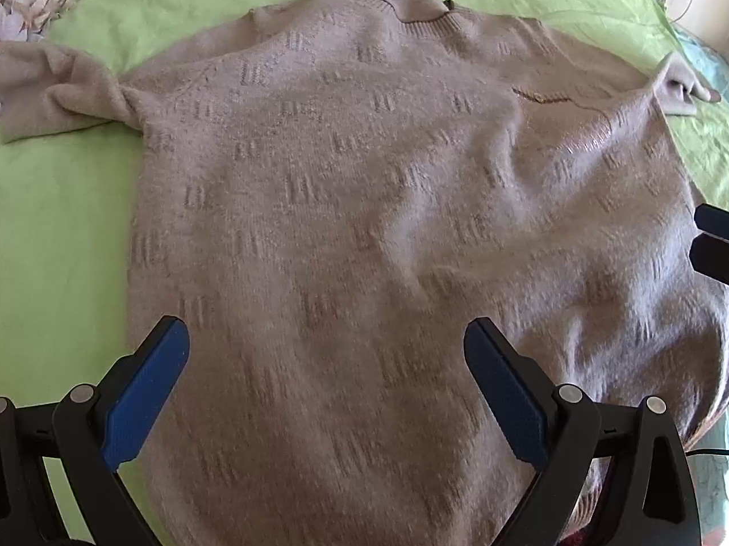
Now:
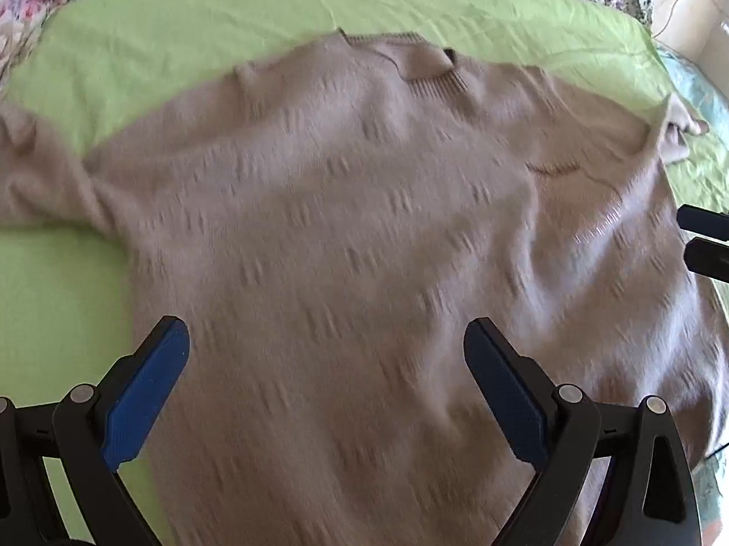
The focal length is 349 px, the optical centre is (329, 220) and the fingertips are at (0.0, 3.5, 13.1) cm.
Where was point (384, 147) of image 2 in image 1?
[375, 65]
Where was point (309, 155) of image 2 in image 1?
[306, 68]
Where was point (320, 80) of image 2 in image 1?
[321, 14]
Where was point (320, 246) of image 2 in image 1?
[308, 131]
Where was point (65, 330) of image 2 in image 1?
[82, 207]
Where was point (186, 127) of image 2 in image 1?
[206, 52]
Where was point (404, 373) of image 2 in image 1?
[374, 234]
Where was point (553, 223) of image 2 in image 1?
[537, 136]
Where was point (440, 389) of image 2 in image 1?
[409, 253]
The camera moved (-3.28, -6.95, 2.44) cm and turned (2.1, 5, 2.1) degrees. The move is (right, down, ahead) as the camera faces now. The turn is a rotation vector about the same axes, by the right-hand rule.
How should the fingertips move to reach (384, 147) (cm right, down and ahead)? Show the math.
Match in image 1: (375, 65)
Lens distortion: too large to triangulate
Estimated depth ≈ 26.7 cm
Right of the camera ≈ 4.3 cm
Down from the camera ≈ -5.8 cm
From the fingertips = (right, down, depth) - fingertips = (4.3, -5.8, 26.7) - (0.0, 3.5, 13.1) = (4.3, -9.3, 13.6) cm
If I closed now, would that point be between the fingertips? no
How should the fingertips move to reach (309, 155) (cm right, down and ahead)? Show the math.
Match in image 1: (306, 68)
Lens distortion: too large to triangulate
Estimated depth ≈ 25.0 cm
Right of the camera ≈ -1.5 cm
Down from the camera ≈ -4.8 cm
From the fingertips = (right, down, depth) - fingertips = (-1.5, -4.8, 25.0) - (0.0, 3.5, 13.1) = (-1.5, -8.3, 11.9) cm
If I closed now, would that point be between the fingertips? no
